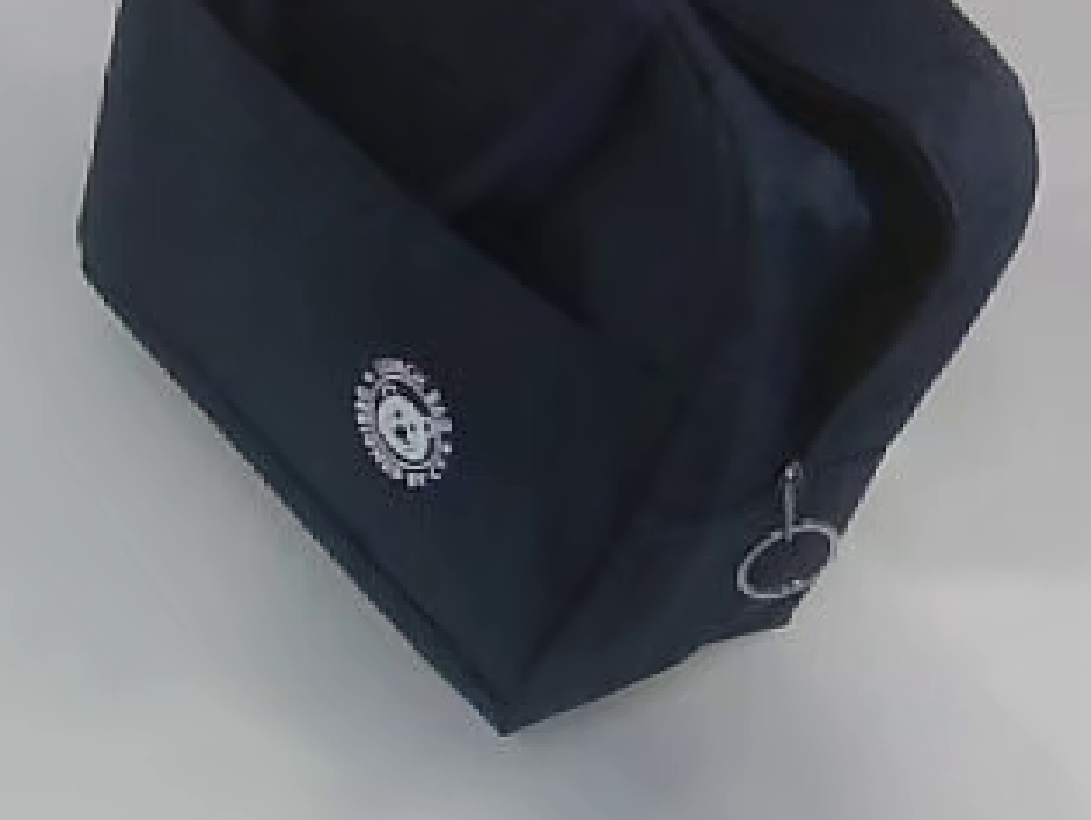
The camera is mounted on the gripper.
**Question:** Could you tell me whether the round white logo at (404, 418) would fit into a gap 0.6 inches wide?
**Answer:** Nope

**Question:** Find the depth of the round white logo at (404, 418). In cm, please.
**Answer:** Around 43.0 centimeters.

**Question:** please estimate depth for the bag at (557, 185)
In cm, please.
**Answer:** I'd estimate 37.9 centimeters.

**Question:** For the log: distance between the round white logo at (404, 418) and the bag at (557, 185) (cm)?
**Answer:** approx 8.1 centimeters

